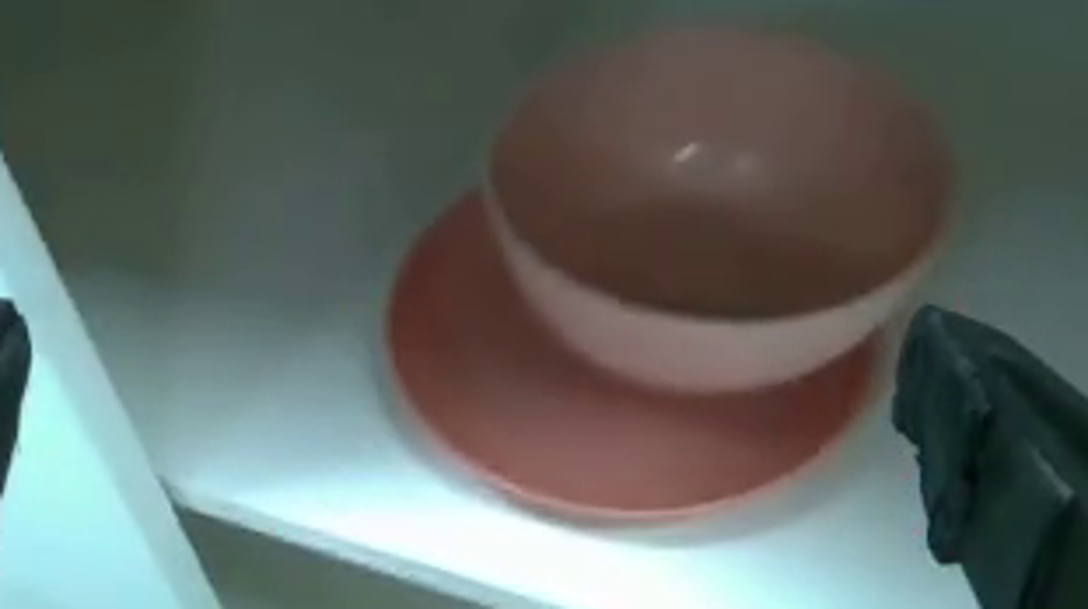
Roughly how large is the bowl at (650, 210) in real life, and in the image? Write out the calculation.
True size ~ 12.8 cm
Edges: (491, 210), (946, 210)
Size in the image = 946 - 491 = 455 px
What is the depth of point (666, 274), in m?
0.381
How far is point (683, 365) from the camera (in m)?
0.325
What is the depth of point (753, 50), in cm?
37.2
